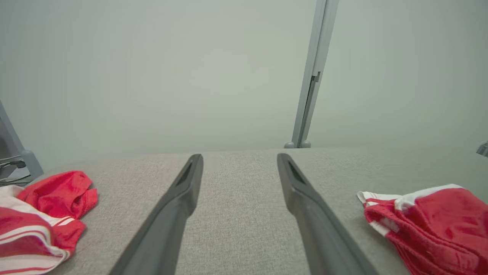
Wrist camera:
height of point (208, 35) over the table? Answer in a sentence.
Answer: Its height is 24.1cm.
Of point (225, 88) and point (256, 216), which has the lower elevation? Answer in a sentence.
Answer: It's point (256, 216).
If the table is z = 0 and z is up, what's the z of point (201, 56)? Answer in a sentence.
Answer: It's 18.5cm up.
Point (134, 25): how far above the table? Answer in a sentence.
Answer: Its height is 26.3cm.
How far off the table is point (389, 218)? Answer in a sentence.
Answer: It's 3.2cm up.
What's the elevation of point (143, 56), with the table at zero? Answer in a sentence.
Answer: It's 18.5cm up.
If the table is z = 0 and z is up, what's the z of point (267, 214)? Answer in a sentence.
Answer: It's 0.0cm up.
